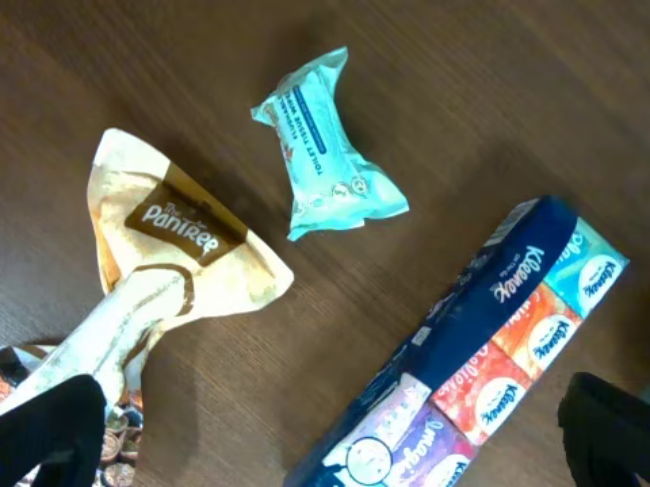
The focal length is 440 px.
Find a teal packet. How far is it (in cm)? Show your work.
Location: (344, 191)
Edge pixels: (290, 74), (351, 228)
Apparent span = sqrt((351 - 290)**2 + (228 - 74)**2) = 166 px
Real span ~ 11.0 cm
Depth = focal length * real span / apparent span = 440 * 11.0 / 166 = 29.2 cm
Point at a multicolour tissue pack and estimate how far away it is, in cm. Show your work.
Location: (444, 392)
Edge pixels: (412, 334), (508, 415)
Apparent span = sqrt((508 - 412)**2 + (415 - 334)**2) = 126 px
Real span ~ 7.8 cm
Depth = focal length * real span / apparent span = 440 * 7.8 / 126 = 27.2 cm
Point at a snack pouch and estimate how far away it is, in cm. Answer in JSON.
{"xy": [191, 269], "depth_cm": 27.1}
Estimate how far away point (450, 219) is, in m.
0.342
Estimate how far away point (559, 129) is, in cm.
36.4
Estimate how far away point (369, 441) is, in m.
0.258
